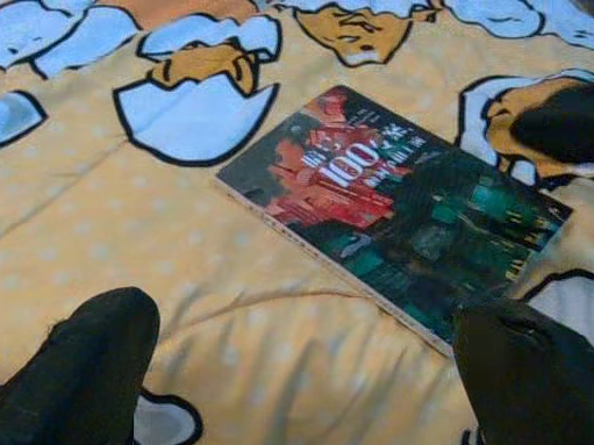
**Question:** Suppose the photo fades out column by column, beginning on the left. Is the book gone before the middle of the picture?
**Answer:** no

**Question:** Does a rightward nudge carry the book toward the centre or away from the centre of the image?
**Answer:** away from the centre

